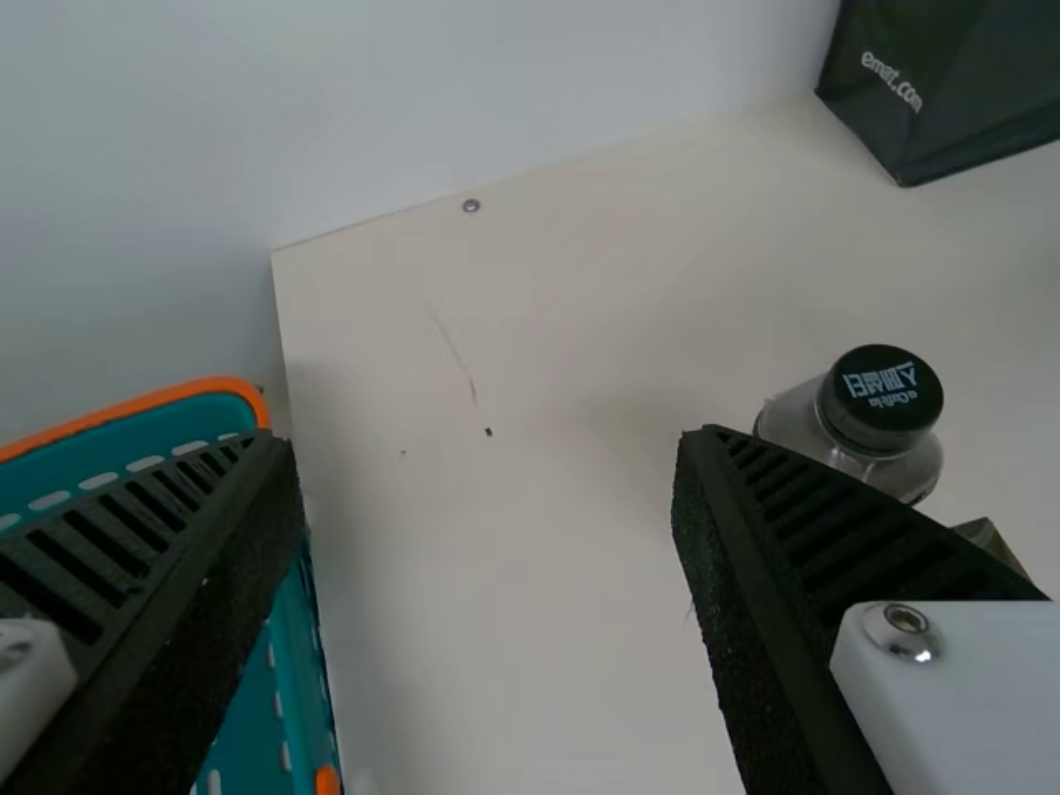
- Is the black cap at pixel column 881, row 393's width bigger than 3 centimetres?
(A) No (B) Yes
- (B)
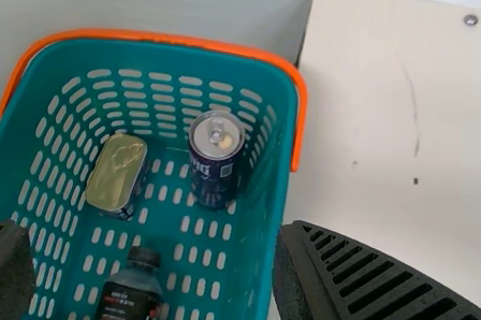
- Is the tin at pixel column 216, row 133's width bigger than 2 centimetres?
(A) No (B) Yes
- (B)
